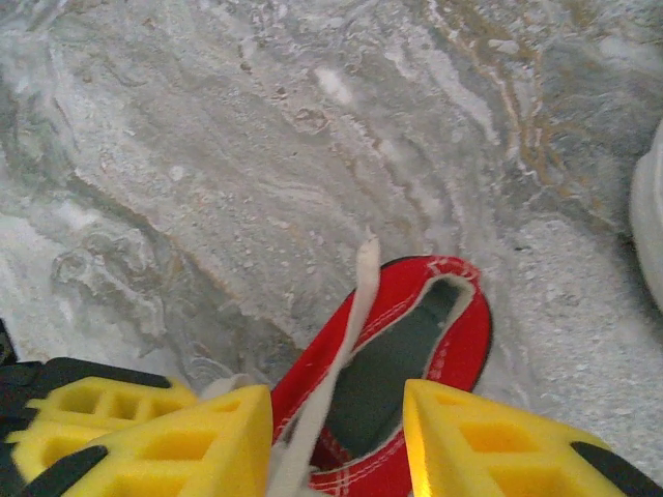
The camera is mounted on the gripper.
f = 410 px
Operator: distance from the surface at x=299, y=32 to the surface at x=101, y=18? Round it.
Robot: 7in
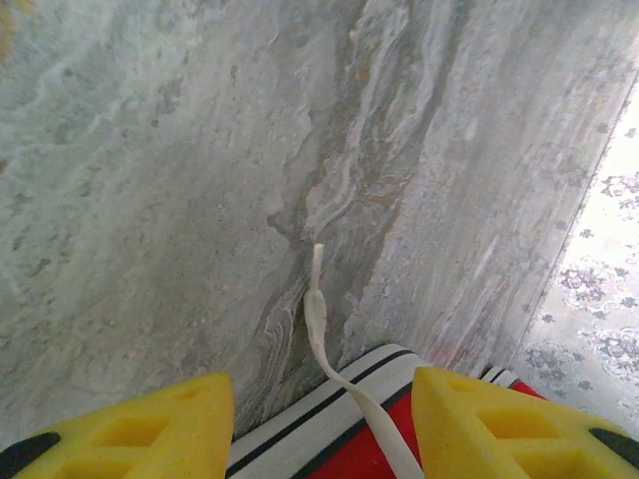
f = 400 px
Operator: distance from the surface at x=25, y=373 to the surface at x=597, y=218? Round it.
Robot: 21in
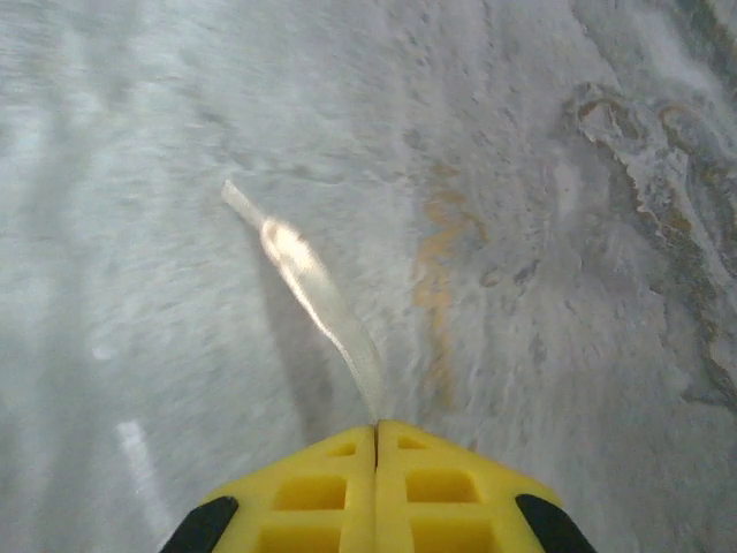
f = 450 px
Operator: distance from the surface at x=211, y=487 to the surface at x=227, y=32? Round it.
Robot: 5in
